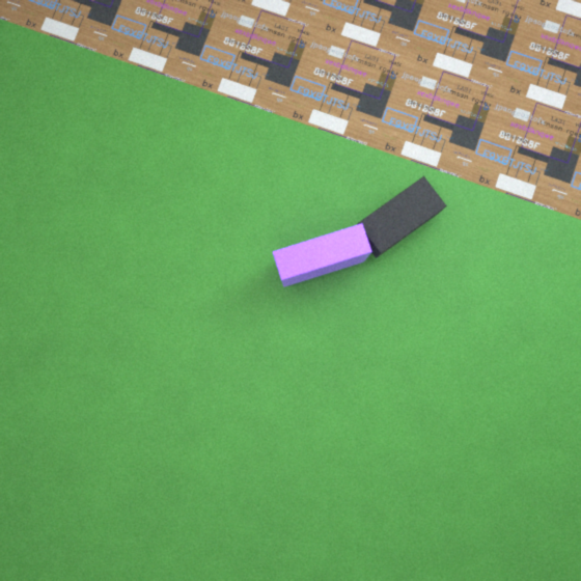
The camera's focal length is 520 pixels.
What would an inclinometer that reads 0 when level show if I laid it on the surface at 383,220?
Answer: 0°
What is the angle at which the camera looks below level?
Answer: 85°
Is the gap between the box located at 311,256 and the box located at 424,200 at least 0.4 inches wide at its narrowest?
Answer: no
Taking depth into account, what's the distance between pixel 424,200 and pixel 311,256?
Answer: 6.9 inches
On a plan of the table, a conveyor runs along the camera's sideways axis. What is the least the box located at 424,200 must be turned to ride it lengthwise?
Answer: 36°
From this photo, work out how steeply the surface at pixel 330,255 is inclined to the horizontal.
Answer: 0°
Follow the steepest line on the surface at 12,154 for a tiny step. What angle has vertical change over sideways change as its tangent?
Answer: 0°
